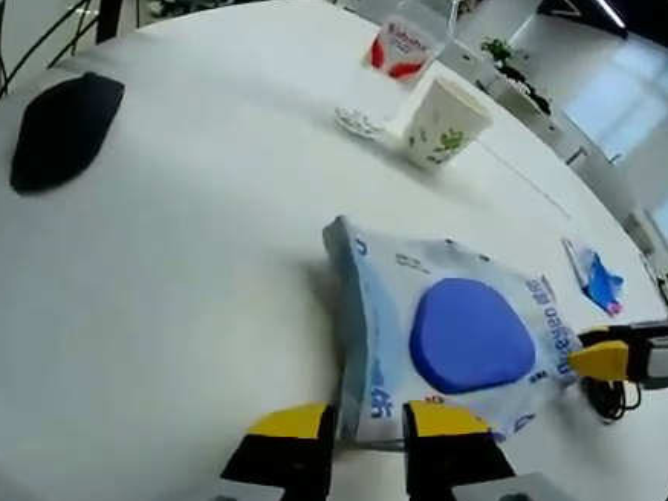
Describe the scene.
A pale blue packet with a darker blue lid lies on a white table, with yellow and black gripper tips at its edges. A black computer mouse, a paper cup and a clear container with a red and white label are also on the table. Some greenery and bright windows are visible in the background.

Tell me which of the white tabletop at <176, 281> and the paper cup at <445, 122> is more distant from the lens.
Farther: the paper cup

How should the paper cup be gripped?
Gently, by its sides, keeping it upright.

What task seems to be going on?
Yellow-tipped grippers seem to be grasping or moving a soft packet on a table.

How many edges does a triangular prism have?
Nine

